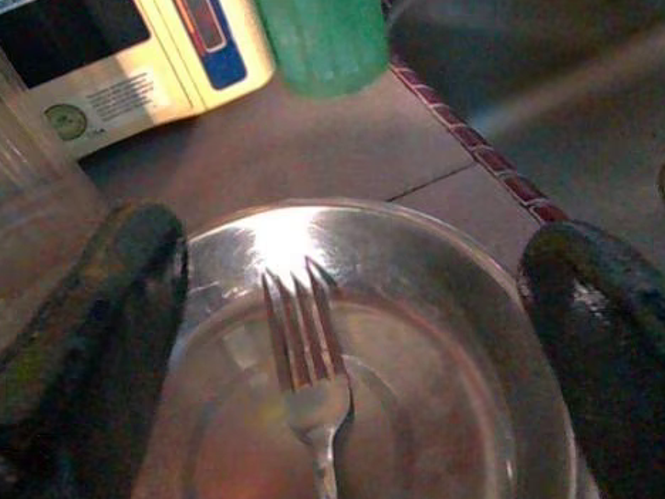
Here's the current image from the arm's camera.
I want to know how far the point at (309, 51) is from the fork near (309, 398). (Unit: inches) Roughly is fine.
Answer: 7
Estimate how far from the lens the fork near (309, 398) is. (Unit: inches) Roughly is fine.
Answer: 8
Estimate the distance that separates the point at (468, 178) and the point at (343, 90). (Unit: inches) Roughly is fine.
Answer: 4
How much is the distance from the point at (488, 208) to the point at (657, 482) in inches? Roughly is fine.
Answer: 7
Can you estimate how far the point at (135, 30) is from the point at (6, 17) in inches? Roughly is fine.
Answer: 2
